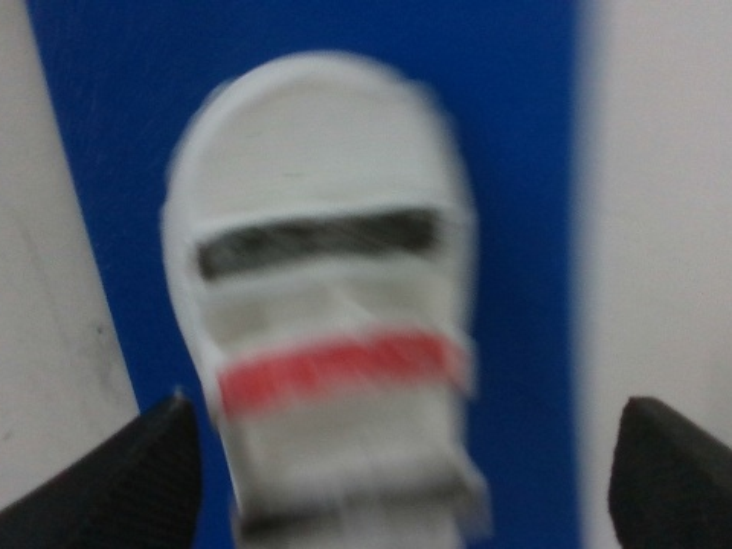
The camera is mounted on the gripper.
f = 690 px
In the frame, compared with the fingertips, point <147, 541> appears lower.
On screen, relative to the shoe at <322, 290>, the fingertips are lower.
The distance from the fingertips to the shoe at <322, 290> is 0.04 m.
